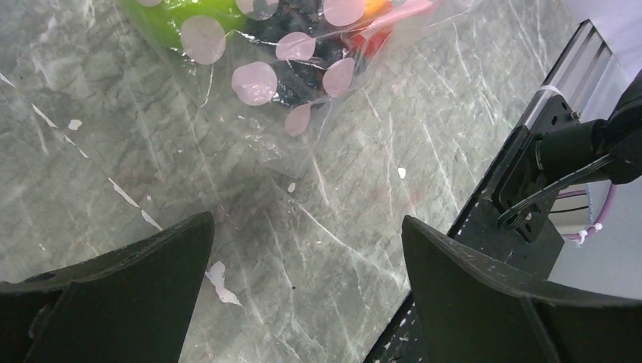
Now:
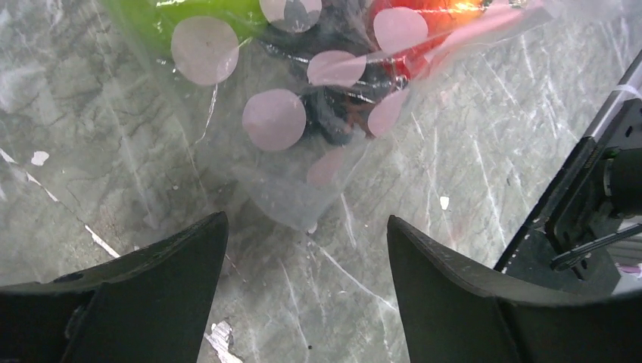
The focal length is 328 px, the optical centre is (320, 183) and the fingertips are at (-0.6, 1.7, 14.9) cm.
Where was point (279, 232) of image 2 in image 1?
[264, 190]
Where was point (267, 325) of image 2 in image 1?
[256, 267]
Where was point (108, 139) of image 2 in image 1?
[127, 112]
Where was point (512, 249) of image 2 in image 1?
[466, 214]
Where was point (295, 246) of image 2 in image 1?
[278, 202]
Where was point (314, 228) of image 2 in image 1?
[293, 187]
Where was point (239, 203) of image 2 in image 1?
[231, 165]
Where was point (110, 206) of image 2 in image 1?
[128, 163]
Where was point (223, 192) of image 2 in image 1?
[218, 156]
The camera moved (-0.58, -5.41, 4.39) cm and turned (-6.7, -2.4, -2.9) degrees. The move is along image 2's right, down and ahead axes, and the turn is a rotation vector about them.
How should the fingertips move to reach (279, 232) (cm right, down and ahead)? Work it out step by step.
Match in image 1: (264, 190)
Lens distortion: small
Corrected for the turn = (264, 190) rotated by (6.7, 2.4, 2.9) degrees = (279, 149)
Parallax in y = 149 - 232 = -83 px
Pixels from centre = 149 - 183 = -34 px
Depth = (focal length * move down - pixels from centre * move ahead) / parallax = (328 * (-5.41) - (-34) * 4.39) / (-83) = (-1774.48 - (-149.26)) / (-83) = -1625.22 / (-83) = 19.6 cm
Right of the camera = (x - centre x) * depth / focal length = (279 - 320) * 19.6 / 328 = -2.5 cm
Down from the camera = (y - centre y) * depth / focal length = (232 - 183) * 19.6 / 328 = 2.9 cm
Offset = (right, down, depth) - fingertips = (-2.5, 2.9, 19.6) - (-0.6, 1.7, 14.9) = (-1.9, 1.2, 4.7) cm
Would the fingertips close on that exact spot? no
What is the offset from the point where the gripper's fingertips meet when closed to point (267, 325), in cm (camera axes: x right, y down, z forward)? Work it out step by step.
Match in image 1: (256, 267)
Lens distortion: small
Corrected for the turn = (256, 267) rotated by (6.7, 2.4, 2.9) degrees = (268, 224)
Parallax in y = 224 - 325 = -101 px
Pixels from centre = 224 - 183 = 41 px
Depth = (focal length * move down - pixels from centre * move ahead) / parallax = (328 * (-5.41) - 41 * 4.39) / (-101) = (-1774.48 - 179.99) / (-101) = -1954.47 / (-101) = 19.4 cm
Right of the camera = (x - centre x) * depth / focal length = (267 - 320) * 19.4 / 328 = -3.1 cm
Down from the camera = (y - centre y) * depth / focal length = (325 - 183) * 19.4 / 328 = 8.4 cm
Offset = (right, down, depth) - fingertips = (-3.1, 8.4, 19.4) - (-0.6, 1.7, 14.9) = (-2.5, 6.7, 4.5) cm
Would the fingertips close on that exact spot? no
